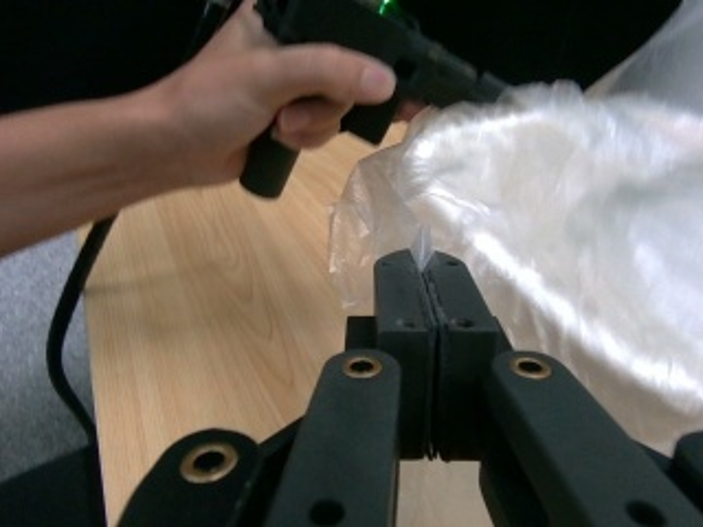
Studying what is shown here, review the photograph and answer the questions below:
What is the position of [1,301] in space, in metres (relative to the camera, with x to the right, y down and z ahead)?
(-0.912, 0.100, 1.277)

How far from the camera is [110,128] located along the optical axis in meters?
0.21

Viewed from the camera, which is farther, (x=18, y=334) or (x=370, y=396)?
(x=18, y=334)

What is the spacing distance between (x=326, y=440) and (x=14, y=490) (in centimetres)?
35.6

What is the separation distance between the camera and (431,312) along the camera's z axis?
86 mm

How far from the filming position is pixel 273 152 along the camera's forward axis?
240 millimetres

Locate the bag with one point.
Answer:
(611, 264)

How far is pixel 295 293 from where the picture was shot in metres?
0.33

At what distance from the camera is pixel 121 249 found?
1.229ft

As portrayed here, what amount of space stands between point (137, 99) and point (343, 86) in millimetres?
95

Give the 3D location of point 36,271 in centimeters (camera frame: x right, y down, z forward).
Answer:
(-87.7, 2.1, 136.2)

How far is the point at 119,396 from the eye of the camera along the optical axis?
0.27 metres

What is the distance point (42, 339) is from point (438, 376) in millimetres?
1332

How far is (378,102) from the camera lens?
198 millimetres

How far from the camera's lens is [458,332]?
0.252 feet

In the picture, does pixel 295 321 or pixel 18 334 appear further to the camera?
pixel 18 334

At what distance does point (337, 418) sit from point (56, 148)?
207mm

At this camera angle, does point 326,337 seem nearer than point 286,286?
Yes
